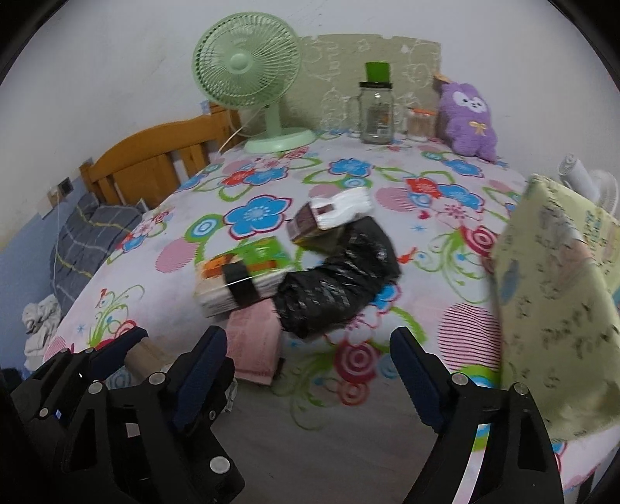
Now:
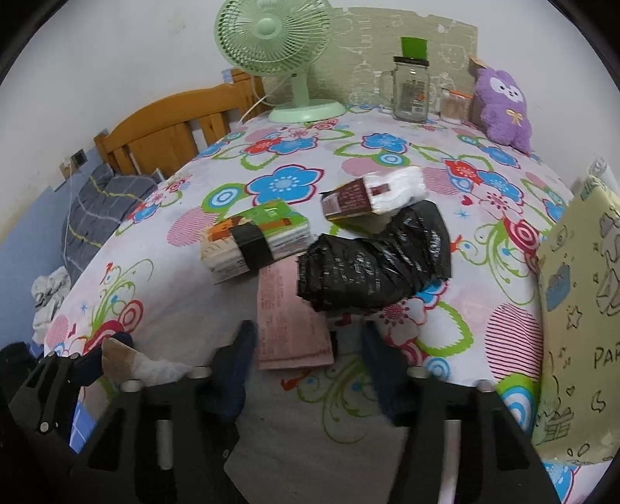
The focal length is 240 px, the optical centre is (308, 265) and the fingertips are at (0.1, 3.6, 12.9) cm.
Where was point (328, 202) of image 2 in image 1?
[291, 227]
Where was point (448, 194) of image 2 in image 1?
[406, 210]
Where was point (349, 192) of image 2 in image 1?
[302, 214]
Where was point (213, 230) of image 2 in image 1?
[207, 266]
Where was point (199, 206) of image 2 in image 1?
[182, 236]
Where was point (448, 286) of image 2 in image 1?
[401, 293]
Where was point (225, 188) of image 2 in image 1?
[205, 219]
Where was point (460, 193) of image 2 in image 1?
[418, 208]
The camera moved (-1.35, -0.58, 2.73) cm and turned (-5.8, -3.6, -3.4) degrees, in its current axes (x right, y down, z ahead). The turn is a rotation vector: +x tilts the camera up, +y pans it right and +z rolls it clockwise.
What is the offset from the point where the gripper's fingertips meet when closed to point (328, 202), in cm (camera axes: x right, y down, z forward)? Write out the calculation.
Same point in image 1: (291, 227)
Lens distortion: small
With the camera's turn undone = (291, 227) rotated by (5.8, 3.6, 3.4) degrees = (309, 201)
Shift in x = 309 - 328 = -19 px
Pixels from centre = 309 - 308 = 1 px
Depth = (focal length * move right - pixels from centre * move ahead) / shift = (240 * (-1.35) - 1 * 2.73) / (-19) = (-324 - 2.73) / (-19) = -326.73 / (-19) = 17.2 cm
Right of the camera = (x - centre x) * depth / focal length = (328 - 308) * 17.2 / 240 = 1.4 cm
Down from the camera = (y - centre y) * depth / focal length = (202 - 265) * 17.2 / 240 = -4.5 cm
From the fingertips = (right, down, depth) - fingertips = (1.4, -4.5, 17.2) - (0.1, 3.6, 12.9) = (1.3, -8.1, 4.3) cm
Between the fingers? no
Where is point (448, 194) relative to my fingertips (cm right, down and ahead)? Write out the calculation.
Same point in image 1: (406, 210)
Lens distortion: too large to triangulate
Depth: about 20.6 cm
Right of the camera: about 14.4 cm
Down from the camera: about -7.3 cm
From the fingertips = (right, down, depth) - fingertips = (14.4, -7.3, 20.6) - (0.1, 3.6, 12.9) = (14.3, -10.9, 7.7) cm
Between the fingers? no
